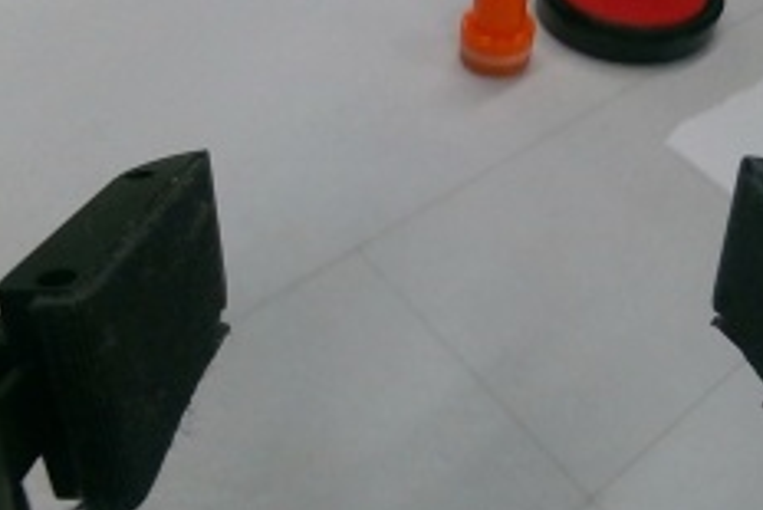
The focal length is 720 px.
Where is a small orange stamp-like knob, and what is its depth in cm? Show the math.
Position in the image: (498, 24)
Endpoints: (468, 13), (527, 13)
Span in the image = 527 - 468 = 59 px
Actual span: about 2.0 cm
Distance from the camera = focal length * actual span / span in the image = 720 * 2.0 / 59 = 24.4 cm
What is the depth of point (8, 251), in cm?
20.1
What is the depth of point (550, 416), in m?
0.17
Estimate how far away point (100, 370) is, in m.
0.07
